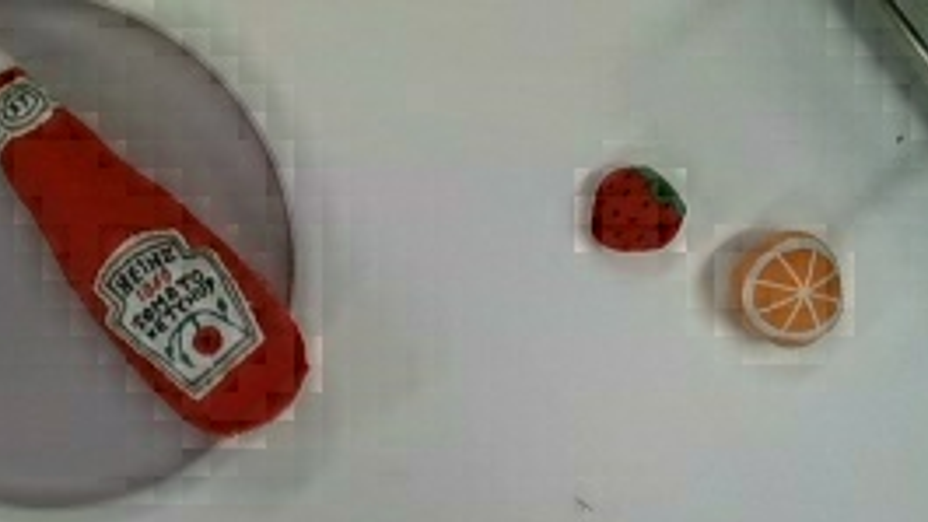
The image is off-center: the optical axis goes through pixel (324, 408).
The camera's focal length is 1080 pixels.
<question>Taking the camera as the origin, where is the orange slice? Express it as x, y, z in mm along x right, y down, z forward.</question>
<answer>(223, -57, 532)</answer>
<question>How many mm is the ketchup from the camera along each axis? The axes are x right, y down, z forward; give signed x, y, z.</question>
<answer>(-88, -62, 473)</answer>
